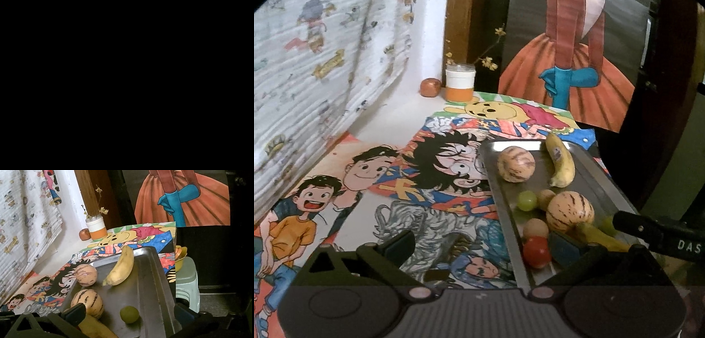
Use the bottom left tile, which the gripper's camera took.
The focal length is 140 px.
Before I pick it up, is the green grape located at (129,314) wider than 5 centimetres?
No.
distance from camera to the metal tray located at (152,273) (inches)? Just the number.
10.7
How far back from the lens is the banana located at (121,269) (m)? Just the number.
0.272
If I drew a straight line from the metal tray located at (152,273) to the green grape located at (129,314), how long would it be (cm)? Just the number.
11.8
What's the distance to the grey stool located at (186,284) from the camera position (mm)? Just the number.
654
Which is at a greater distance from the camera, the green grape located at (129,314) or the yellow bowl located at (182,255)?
yellow bowl
